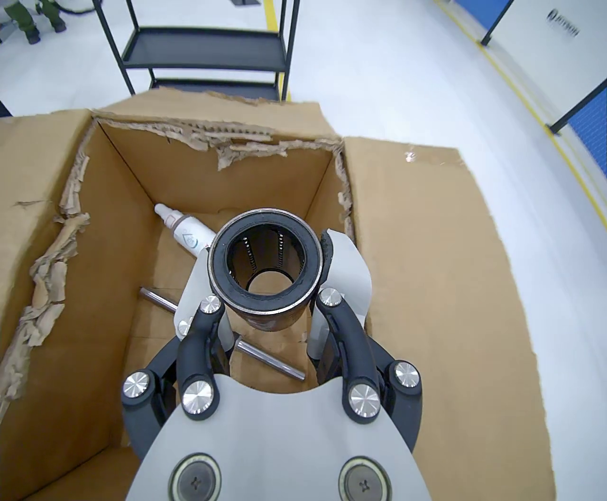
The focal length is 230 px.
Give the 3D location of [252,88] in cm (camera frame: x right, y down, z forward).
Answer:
(-22.0, -101.0, 142.1)

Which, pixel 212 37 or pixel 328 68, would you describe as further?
pixel 328 68

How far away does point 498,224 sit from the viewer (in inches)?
48.52

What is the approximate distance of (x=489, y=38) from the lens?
2078mm

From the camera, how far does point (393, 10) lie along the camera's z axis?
2.177 metres

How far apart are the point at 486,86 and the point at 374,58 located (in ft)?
3.413

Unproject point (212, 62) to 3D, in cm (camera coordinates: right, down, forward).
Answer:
(-34.6, -86.1, 103.3)

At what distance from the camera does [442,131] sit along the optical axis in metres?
1.485

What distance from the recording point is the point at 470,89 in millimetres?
1744

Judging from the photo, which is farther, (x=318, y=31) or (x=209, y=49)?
(x=318, y=31)

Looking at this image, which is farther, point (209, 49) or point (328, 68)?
point (328, 68)

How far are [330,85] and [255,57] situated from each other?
2.297 ft

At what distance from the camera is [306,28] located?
1.811 meters

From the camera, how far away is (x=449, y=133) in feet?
4.882

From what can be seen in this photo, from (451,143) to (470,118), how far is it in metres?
0.409

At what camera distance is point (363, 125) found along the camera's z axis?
1.430 m

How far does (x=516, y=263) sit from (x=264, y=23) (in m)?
2.440
